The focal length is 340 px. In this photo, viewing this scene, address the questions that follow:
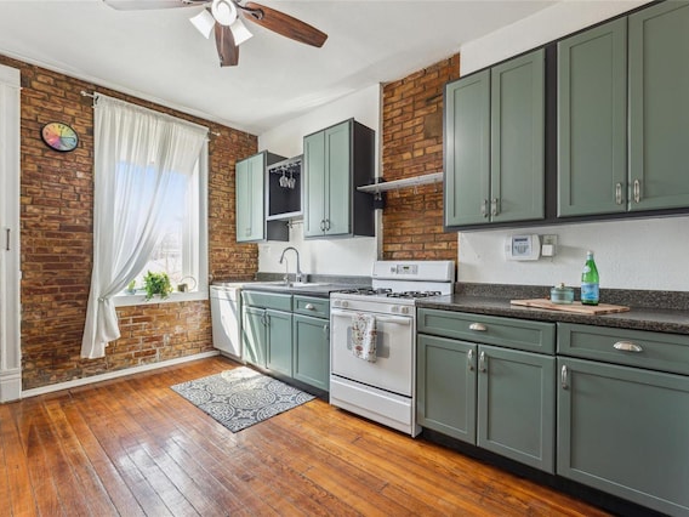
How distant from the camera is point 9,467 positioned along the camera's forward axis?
1961 millimetres

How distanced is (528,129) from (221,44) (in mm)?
2029

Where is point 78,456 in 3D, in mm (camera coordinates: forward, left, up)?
(2077, 1606, -1197)

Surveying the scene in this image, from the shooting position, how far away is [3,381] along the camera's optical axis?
281 cm

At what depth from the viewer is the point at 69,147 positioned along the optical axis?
3.17 m

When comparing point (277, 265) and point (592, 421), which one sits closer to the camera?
point (592, 421)

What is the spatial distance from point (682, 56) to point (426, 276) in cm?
187

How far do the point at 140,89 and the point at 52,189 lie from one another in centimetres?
128

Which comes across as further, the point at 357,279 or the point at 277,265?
the point at 277,265

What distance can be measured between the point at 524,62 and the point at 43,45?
3.61 metres

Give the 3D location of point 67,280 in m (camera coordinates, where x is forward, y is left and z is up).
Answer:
(3.16, 2.54, -0.21)

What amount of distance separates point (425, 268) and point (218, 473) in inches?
77.9

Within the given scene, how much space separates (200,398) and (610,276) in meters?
3.16

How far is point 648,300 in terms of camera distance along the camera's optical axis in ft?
6.30

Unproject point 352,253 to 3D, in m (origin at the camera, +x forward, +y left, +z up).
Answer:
(3.54, -0.08, 0.06)

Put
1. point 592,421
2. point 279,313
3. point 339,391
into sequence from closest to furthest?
point 592,421
point 339,391
point 279,313

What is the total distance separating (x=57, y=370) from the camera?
10.2 ft

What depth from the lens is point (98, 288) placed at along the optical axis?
10.6 feet

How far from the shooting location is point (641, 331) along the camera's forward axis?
1473mm

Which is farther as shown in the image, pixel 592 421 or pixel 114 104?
pixel 114 104

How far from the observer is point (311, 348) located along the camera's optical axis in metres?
2.96

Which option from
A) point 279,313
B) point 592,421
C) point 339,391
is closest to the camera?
point 592,421

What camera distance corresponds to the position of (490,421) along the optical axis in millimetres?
1924
